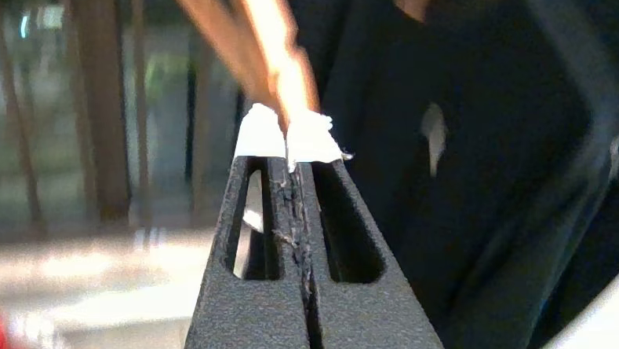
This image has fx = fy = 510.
Input: depth from camera for the surface at (225, 106)
Use m.
Output: 1.15 meters
Input: Quick sanity check: the surface at (125, 244) more than 2 meters out from the camera? Answer yes or no.
Output: no
Input: How far off is the surface at (65, 166) from whoever took this picture in m?
Output: 1.14 meters
Input: Distance of the surface at (136, 282) from the lens in m?
Output: 1.33 meters
